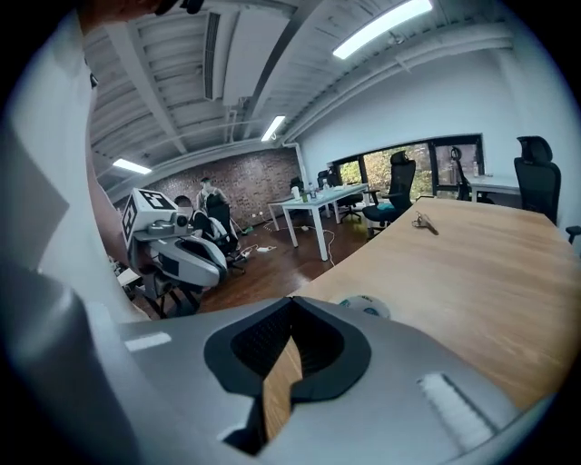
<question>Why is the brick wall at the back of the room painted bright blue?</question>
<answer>The brick wall is not bright blue; it is a reddish-brown colour.</answer>
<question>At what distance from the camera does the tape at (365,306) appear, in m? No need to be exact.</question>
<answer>0.2 meters</answer>
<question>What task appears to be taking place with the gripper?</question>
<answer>Reaching over a tabletop</answer>
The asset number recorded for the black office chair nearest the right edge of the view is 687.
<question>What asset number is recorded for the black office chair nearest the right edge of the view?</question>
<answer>The recorded asset number for that chair is 687.</answer>
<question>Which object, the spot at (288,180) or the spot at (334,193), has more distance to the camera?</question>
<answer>the spot at (288,180)</answer>
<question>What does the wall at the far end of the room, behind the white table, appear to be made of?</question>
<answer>It appears to be made of brick.</answer>
